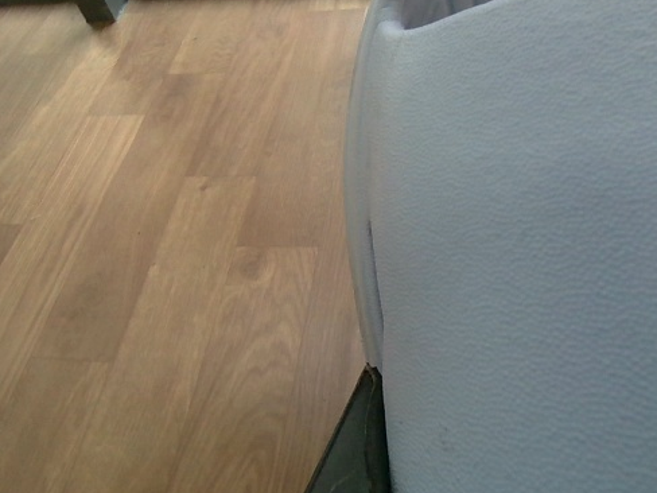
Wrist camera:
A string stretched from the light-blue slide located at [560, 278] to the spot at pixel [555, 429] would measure 17mm.
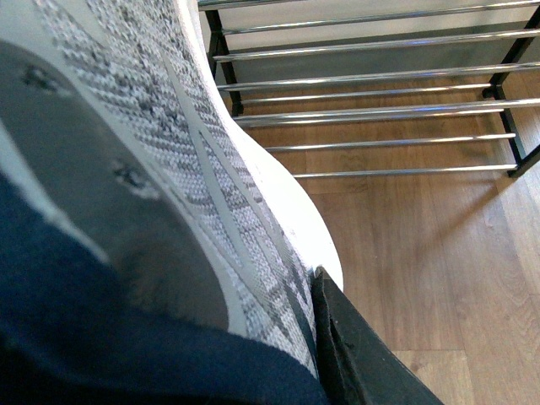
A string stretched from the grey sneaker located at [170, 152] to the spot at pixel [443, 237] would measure 615mm.
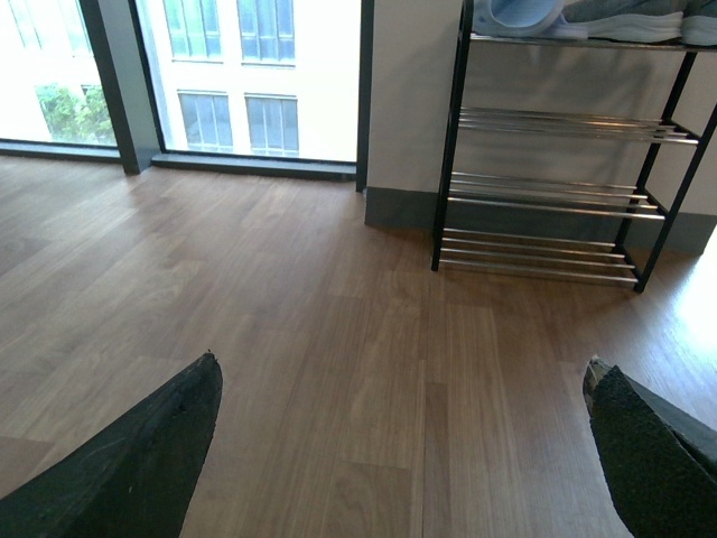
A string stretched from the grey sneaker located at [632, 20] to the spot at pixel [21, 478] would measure 1210mm.
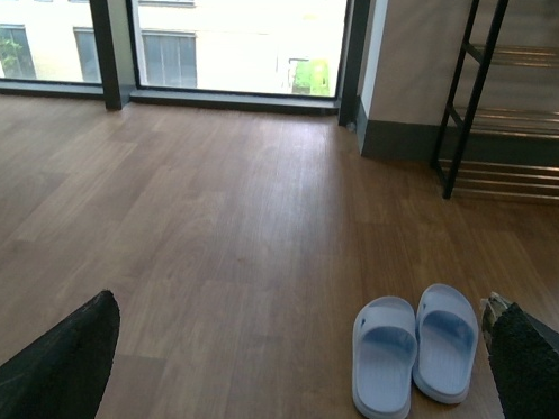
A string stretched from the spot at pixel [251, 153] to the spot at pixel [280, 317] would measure 694mm.
